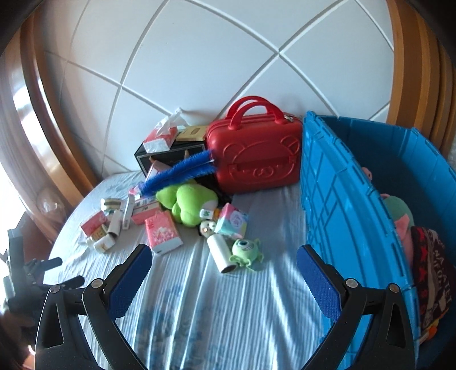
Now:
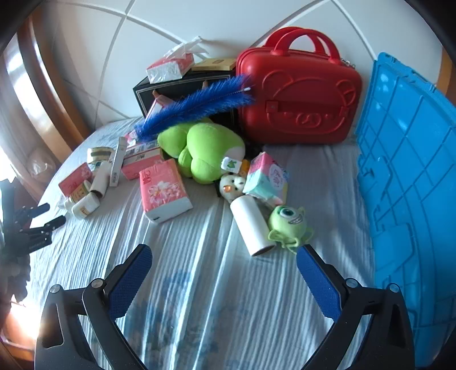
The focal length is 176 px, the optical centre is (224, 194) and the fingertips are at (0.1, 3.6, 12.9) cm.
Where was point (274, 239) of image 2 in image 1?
[233, 260]
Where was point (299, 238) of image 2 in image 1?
[252, 259]
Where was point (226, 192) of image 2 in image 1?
[204, 232]
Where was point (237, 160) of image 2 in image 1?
[210, 211]
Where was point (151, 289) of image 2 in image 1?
[157, 298]
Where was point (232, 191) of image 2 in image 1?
[208, 231]
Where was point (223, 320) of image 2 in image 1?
[204, 316]
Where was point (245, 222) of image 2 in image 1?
[216, 251]
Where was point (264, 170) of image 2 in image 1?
[226, 217]
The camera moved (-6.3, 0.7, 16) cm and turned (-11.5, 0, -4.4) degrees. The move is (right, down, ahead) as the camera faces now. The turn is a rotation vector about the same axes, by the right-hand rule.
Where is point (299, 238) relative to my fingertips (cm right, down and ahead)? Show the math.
Match in image 1: (252, 259)
Lens distortion: too large to triangulate
Depth ≈ 25.5 cm
Right of the camera ≈ 11.8 cm
Down from the camera ≈ 6.9 cm
From the fingertips = (right, down, depth) - fingertips = (11.8, 6.9, 25.5) - (0.1, 3.6, 12.9) = (11.7, 3.3, 12.6) cm
Between the fingers? no
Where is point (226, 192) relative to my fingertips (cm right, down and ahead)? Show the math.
Match in image 1: (204, 232)
Lens distortion: small
Without the rotation = (204, 232) rotated by (11.5, 0, 4.4) degrees = (203, 195)
Parallax in x = 203 - 226 = -23 px
Pixels from centre = 203 - 224 = -21 px
Depth = (focal length · move right - pixels from centre · move ahead) / parallax = (176 · (-6.3) - (-21) · 16) / (-23) = (-1108.8 - (-336)) / (-23) = -772.8 / (-23) = 33.6 cm
Right of the camera = (x - centre x) · depth / focal length = (226 - 224) · 33.6 / 176 = 0.4 cm
Down from the camera = (y - centre y) · depth / focal length = (192 - 194) · 33.6 / 176 = -0.4 cm
From the fingertips = (right, down, depth) - fingertips = (0.4, -0.4, 33.6) - (0.1, 3.6, 12.9) = (0.3, -4.0, 20.7) cm
Between the fingers? no
